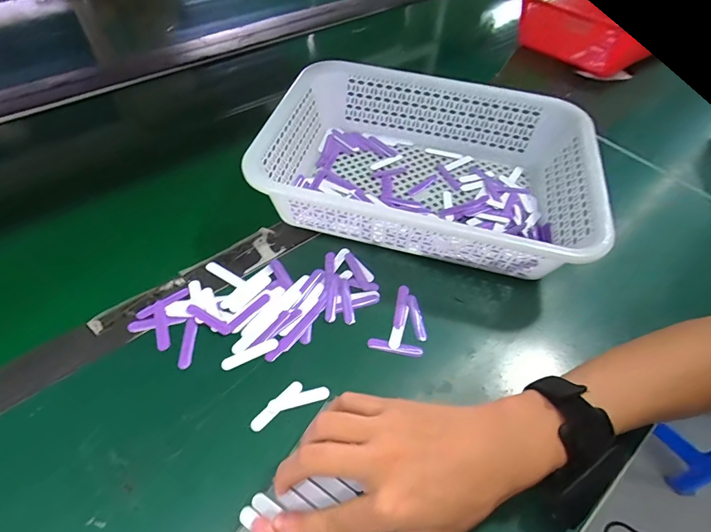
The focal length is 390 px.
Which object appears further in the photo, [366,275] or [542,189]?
[542,189]

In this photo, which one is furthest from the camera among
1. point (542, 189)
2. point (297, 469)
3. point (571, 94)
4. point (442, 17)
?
point (442, 17)

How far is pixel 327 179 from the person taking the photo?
498mm

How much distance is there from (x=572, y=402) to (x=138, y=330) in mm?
362

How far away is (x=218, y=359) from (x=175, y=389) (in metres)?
0.041

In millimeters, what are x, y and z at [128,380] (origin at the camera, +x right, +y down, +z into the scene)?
(-195, 99, 337)

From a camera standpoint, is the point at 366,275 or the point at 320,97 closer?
the point at 366,275

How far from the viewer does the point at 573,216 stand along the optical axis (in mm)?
420

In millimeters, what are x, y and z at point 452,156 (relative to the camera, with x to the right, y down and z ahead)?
(136, -153, 548)

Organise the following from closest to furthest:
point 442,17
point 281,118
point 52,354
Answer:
point 52,354 → point 281,118 → point 442,17

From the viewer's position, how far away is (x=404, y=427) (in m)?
0.262

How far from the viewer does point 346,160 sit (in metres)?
0.528

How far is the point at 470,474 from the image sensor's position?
24.3cm

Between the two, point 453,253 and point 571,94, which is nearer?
point 453,253

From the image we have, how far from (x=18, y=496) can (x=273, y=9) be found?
5.311ft

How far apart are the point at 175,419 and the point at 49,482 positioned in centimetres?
9.2

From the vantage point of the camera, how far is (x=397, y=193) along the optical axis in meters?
0.497

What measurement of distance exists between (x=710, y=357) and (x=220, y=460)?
382 mm

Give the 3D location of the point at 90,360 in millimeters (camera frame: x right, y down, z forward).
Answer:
(-233, 83, 345)

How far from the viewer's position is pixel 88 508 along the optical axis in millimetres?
281

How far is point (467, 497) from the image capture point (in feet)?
0.785

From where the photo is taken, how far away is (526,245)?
349 millimetres

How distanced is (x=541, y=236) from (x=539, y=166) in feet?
0.424
